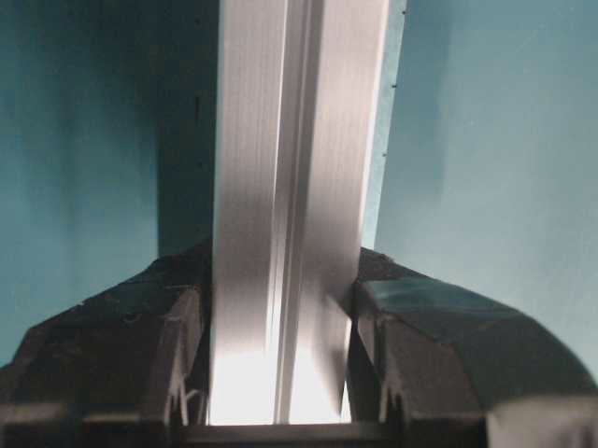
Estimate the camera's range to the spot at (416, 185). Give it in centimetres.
It's roughly 17.9 centimetres from the lens.
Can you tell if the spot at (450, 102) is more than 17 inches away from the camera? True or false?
false
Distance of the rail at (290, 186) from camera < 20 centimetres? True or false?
true
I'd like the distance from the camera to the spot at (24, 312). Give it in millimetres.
I'd say 194 millimetres.
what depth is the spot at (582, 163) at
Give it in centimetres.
17.9 centimetres, roughly.
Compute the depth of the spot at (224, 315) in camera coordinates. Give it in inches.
Approximately 4.7 inches.
